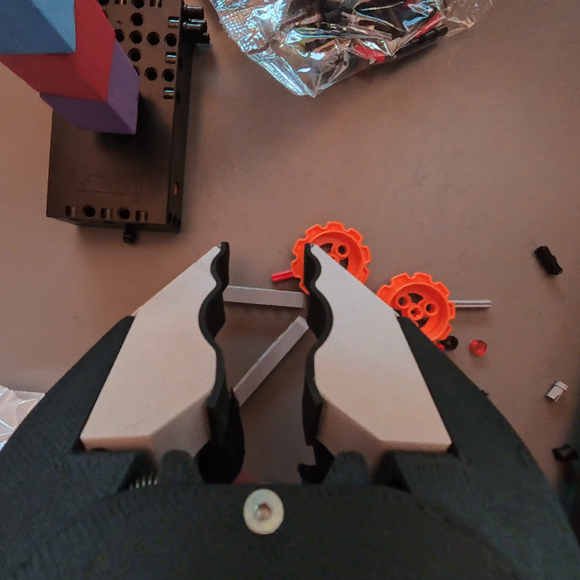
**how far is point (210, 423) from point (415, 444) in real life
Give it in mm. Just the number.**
42

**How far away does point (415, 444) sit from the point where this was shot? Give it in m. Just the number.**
0.065

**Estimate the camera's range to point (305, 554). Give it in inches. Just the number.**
1.8

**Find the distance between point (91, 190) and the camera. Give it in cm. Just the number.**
14.4

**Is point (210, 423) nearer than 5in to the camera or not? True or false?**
true

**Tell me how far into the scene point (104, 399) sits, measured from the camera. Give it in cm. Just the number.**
6.8

